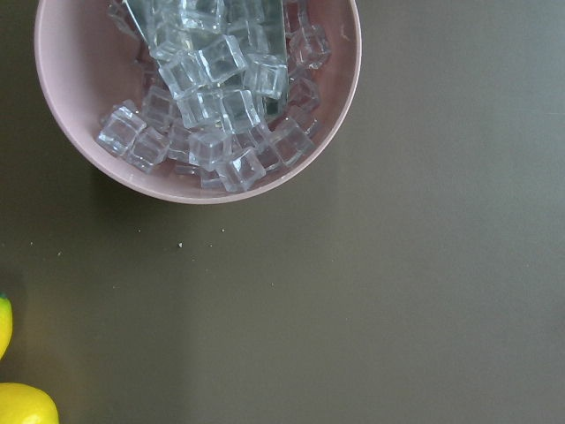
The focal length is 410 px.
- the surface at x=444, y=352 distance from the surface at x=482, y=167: 6.5 inches
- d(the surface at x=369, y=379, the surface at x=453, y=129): 9.0 inches
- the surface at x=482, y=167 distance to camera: 14.1 inches
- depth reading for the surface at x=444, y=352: 13.9 inches
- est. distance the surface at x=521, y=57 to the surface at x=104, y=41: 13.7 inches
